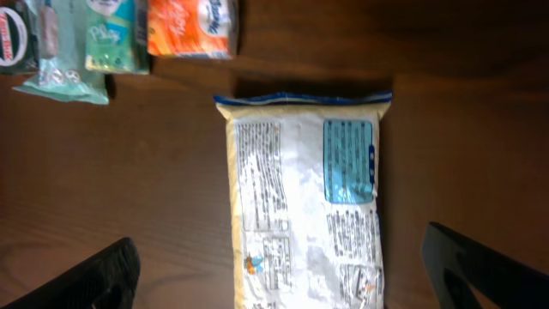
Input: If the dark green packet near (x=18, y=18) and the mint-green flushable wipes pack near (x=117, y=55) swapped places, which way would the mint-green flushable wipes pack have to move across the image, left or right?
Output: Left
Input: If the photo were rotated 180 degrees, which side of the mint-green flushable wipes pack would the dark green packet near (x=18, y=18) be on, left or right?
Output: Right
